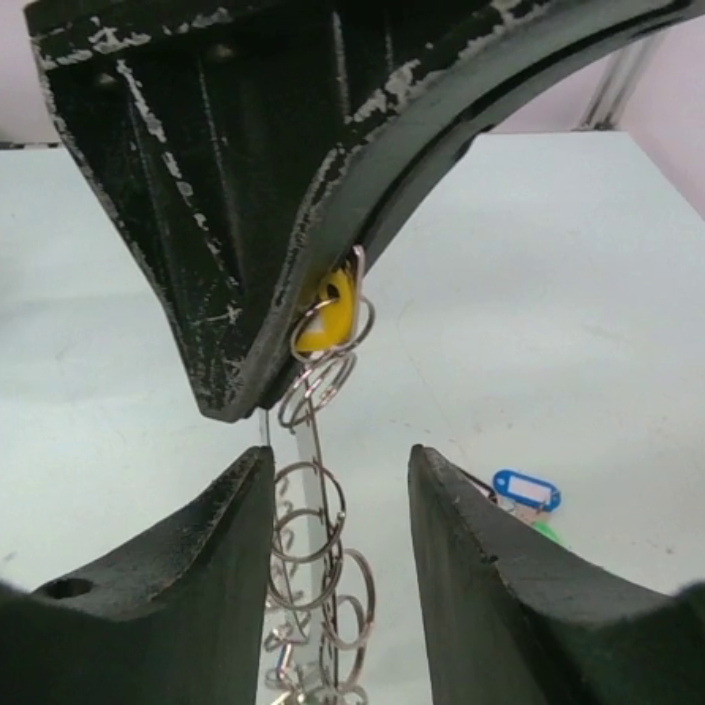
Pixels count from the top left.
Query: Which would be the incorrect pick if the instruction was 'take the one on the left in this view', the yellow key tag near x=326, y=332 or the blue-tagged key near x=517, y=486?
Result: the blue-tagged key
Query: With a depth crop keeping only points farther than some threshold, which of the blue-tagged key near x=517, y=486 or the yellow key tag near x=326, y=332 could be kept while the other is removed?
Result: the blue-tagged key
Query: With a dark bar growing down from the image's top, would the yellow key tag near x=326, y=332 stay uncovered longer than the blue-tagged key near x=517, y=486?
Result: no
Query: Suppose the blue-tagged key near x=517, y=486 is centered in the frame; which way should the camera turn to center the yellow key tag near x=326, y=332 instead, right or left?
Result: left
Query: Which is safer from a crop that removes the top part of the photo, the blue-tagged key near x=517, y=486 or the yellow key tag near x=326, y=332?
Result: the blue-tagged key
